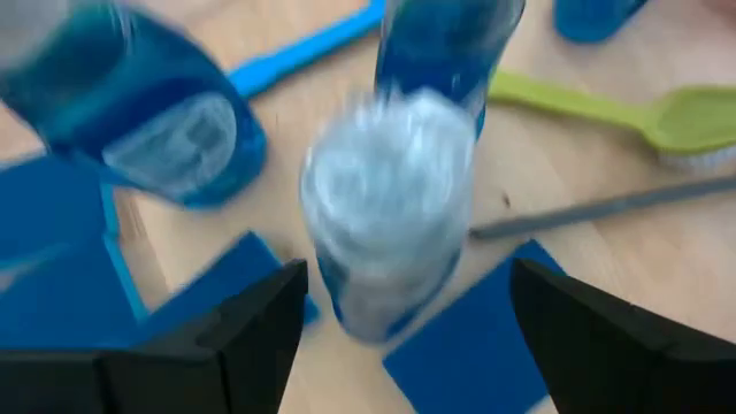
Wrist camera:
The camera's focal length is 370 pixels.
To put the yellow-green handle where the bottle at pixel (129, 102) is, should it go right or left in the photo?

Left

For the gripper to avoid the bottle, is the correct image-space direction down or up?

Down

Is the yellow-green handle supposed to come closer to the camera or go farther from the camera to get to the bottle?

Closer

